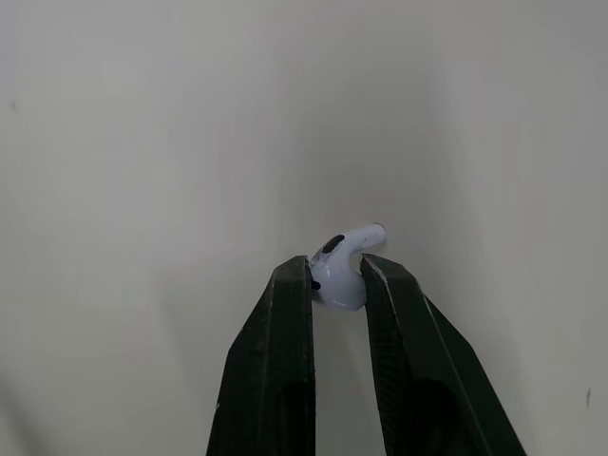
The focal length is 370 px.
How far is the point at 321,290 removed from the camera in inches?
3.60

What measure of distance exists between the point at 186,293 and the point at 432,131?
8.3 cm

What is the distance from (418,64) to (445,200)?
38mm

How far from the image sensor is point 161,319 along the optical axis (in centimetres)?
10.7

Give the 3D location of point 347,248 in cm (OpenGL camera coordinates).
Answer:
(1.1, -0.5, -9.5)

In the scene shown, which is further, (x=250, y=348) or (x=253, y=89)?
(x=253, y=89)

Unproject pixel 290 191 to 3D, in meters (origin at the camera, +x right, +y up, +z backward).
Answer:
(-0.004, 0.011, -0.104)

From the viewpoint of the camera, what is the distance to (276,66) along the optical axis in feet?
0.323

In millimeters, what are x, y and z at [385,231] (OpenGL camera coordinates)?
(23, -1, -106)

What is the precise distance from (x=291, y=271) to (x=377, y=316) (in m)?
0.021

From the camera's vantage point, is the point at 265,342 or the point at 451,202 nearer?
the point at 265,342

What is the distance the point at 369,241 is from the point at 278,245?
0.025 meters

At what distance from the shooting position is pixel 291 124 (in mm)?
101

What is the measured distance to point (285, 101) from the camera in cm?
10.0

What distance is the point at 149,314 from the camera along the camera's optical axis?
107 millimetres

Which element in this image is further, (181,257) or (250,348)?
(181,257)

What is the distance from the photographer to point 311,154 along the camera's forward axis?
103mm

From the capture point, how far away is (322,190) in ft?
0.343

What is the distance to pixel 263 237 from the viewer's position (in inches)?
4.16

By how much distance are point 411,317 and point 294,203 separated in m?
0.049
